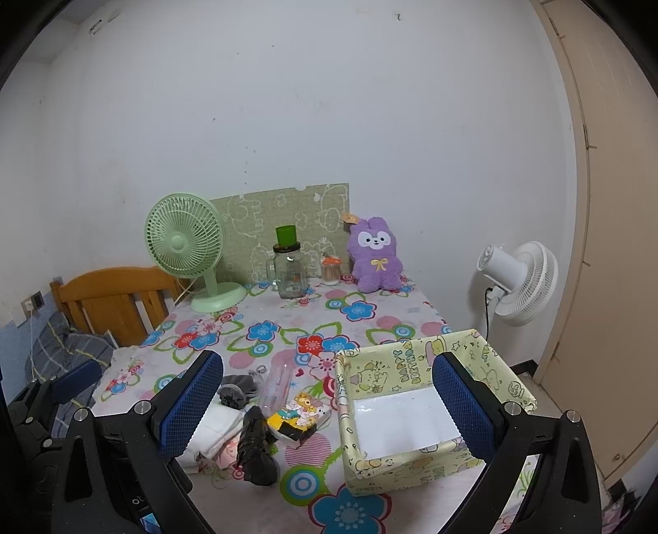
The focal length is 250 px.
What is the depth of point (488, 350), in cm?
25.9
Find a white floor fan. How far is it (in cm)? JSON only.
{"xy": [518, 281], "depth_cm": 61.4}
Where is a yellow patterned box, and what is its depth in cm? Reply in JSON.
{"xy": [415, 411], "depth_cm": 28.9}
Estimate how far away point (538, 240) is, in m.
0.768
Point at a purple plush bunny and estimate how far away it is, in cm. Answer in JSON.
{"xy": [374, 257], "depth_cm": 65.1}
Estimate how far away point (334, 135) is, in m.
0.642
